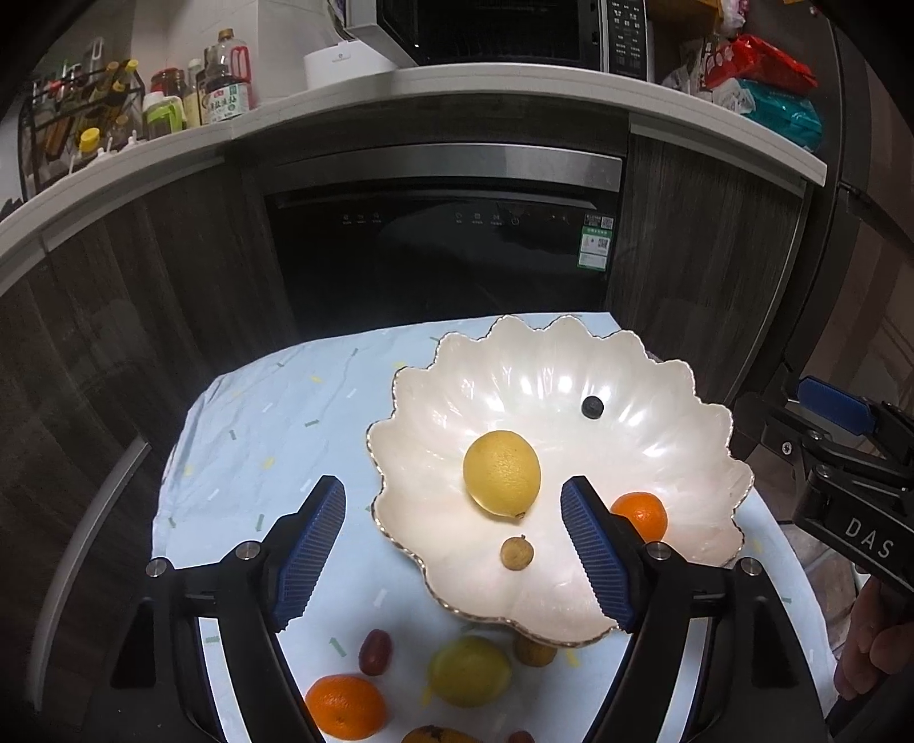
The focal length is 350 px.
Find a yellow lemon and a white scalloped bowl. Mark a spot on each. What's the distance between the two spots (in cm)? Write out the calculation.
Yellow lemon: at (500, 463), depth ≈ 22.3 cm
White scalloped bowl: at (655, 439), depth ≈ 27.3 cm
Difference in the image plane ≈ 15.1 cm
Depth difference = 27.3 − 22.3 = 5.0 cm
Total distance = √(difference in the image plane² + depth difference²) = √(15.1² + 5.0²) = 15.9 cm
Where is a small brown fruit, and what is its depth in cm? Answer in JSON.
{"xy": [531, 654], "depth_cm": 15.9}
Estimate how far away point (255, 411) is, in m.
0.330
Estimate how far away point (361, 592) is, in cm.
20.7
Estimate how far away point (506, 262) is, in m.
0.500
